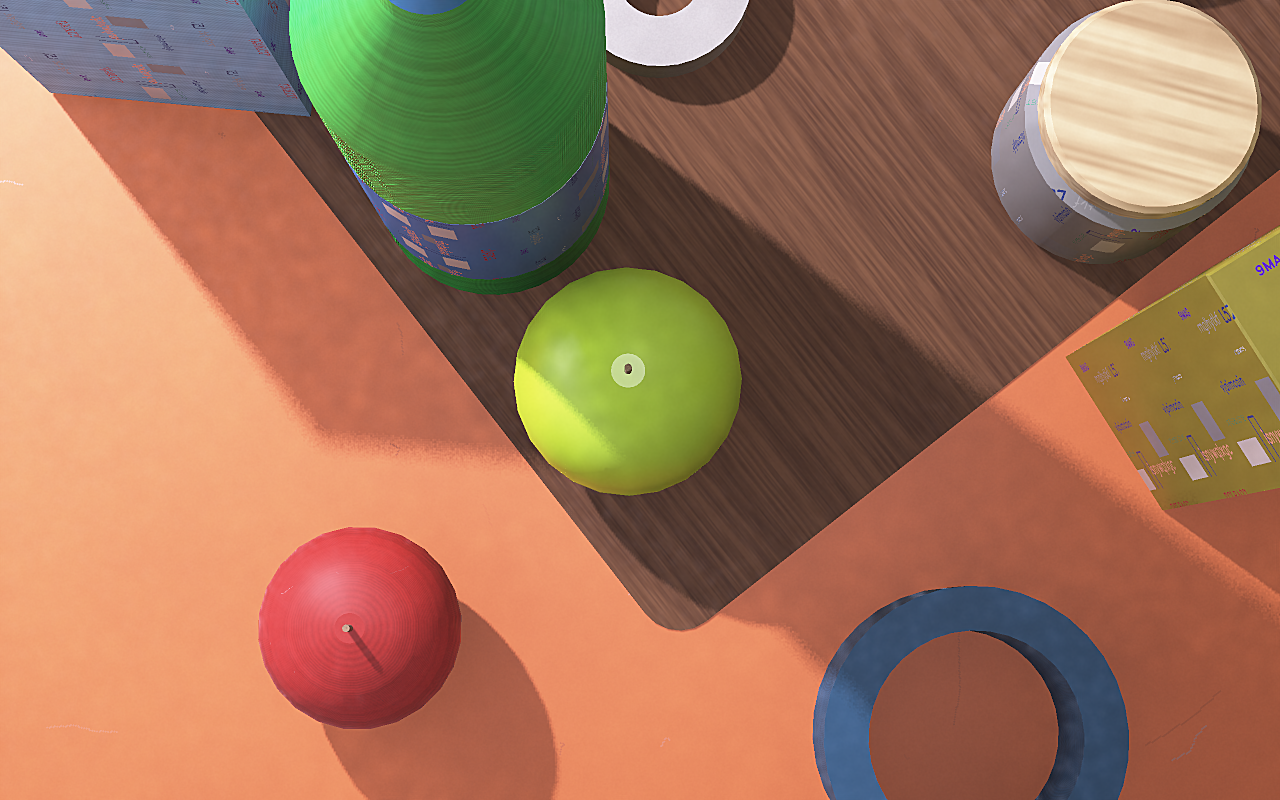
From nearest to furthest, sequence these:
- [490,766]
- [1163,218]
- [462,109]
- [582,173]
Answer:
[462,109] < [582,173] < [1163,218] < [490,766]

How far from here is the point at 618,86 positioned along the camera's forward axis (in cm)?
86.9

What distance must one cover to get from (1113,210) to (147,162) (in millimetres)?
361

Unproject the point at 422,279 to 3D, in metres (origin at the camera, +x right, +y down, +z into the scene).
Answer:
(-0.082, -0.046, 0.861)

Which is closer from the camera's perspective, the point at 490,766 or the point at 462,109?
the point at 462,109

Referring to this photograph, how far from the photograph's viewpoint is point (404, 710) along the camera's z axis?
801 mm

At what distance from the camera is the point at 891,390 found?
859 millimetres

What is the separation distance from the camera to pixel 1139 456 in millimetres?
841

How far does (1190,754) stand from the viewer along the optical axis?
2.780 feet

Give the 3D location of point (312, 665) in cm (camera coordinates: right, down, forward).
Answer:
(-11.3, 9.2, 78.5)

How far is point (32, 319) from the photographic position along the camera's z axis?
859 millimetres

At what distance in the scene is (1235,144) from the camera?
76.9cm

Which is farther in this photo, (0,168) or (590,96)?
(0,168)

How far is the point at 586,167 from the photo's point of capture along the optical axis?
72.3cm

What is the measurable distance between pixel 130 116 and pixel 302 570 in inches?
7.78

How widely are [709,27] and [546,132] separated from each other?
23.9 cm

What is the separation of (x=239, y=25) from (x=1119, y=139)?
29.5cm
